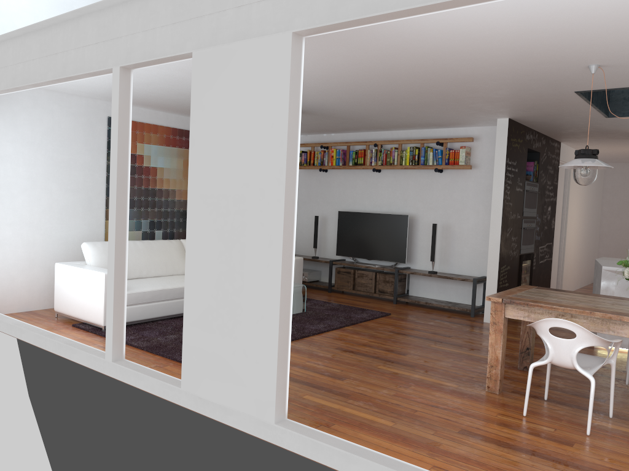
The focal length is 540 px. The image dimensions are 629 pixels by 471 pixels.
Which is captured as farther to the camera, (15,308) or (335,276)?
(335,276)

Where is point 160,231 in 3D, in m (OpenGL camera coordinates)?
(-2.12, 0.05, -7.47)

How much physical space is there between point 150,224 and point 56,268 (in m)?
1.68

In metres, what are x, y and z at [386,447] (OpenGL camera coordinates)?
(0.41, -1.21, -3.11)

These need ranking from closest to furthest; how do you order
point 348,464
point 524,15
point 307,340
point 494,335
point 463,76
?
point 348,464 < point 524,15 < point 494,335 < point 463,76 < point 307,340

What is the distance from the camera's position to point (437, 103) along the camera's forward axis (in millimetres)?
5835

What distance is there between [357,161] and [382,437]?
220 inches

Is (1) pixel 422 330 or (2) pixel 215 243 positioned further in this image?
(1) pixel 422 330

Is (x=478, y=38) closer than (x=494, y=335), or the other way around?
(x=478, y=38)

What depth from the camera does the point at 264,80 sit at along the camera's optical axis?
116 inches

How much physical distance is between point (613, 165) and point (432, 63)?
8797 mm

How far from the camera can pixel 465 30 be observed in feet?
11.2

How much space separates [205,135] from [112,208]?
1.08 m

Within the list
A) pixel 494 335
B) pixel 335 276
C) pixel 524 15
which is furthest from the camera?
pixel 335 276

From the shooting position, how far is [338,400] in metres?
3.82

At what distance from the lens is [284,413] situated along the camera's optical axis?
9.88ft

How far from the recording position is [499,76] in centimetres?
457

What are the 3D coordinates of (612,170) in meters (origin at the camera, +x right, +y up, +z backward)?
(6.18, 1.34, -11.29)

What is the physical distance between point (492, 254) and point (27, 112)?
561cm

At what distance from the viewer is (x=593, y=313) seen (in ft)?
12.0

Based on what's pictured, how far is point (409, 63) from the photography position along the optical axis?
4.28 metres

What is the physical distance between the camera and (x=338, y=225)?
852 centimetres

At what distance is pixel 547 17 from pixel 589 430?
252cm
